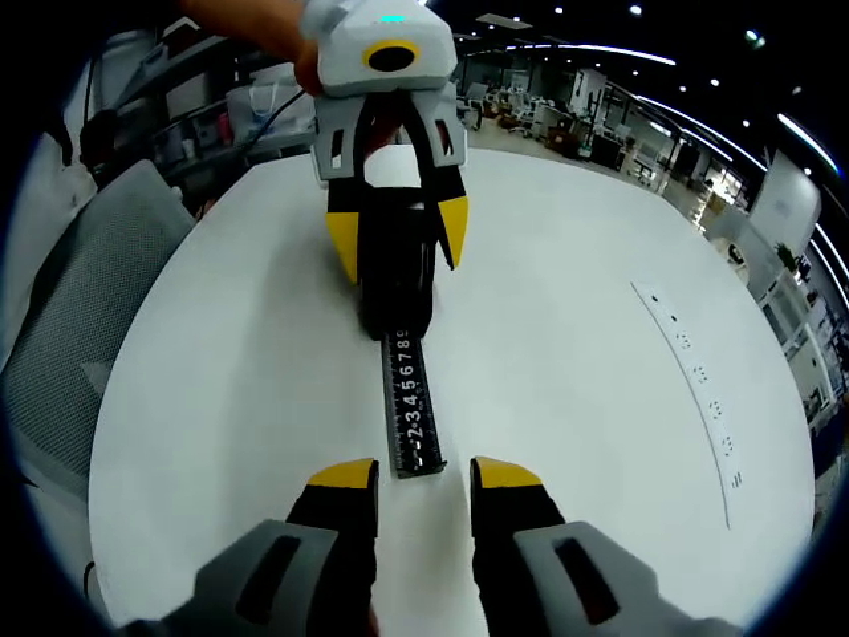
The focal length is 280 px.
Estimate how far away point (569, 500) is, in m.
0.126
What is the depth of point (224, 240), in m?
0.261
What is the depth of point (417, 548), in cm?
11.0
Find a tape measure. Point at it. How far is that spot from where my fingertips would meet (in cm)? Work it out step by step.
Where the fingertips would meet: at (437, 456), depth ≈ 12.5 cm
Tape measure: at (414, 441), depth ≈ 13.7 cm
Ahead = object depth - fingertip depth = 13.7 - 12.5 = 1.2 cm
Right of the fingertips ≈ -1.2 cm
Down from the fingertips ≈ -0.3 cm
Total distance = sqrt(ahead^2 + right^2 + down^2) = sqrt(1.2^2 + (-1.2)^2 + (-0.3)^2) = 1.7 cm
